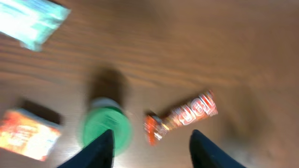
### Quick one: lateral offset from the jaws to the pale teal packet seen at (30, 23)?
left 18.2 centimetres

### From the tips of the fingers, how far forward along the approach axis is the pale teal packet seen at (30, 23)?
17.4 centimetres

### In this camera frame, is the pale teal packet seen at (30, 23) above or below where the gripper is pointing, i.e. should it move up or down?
up

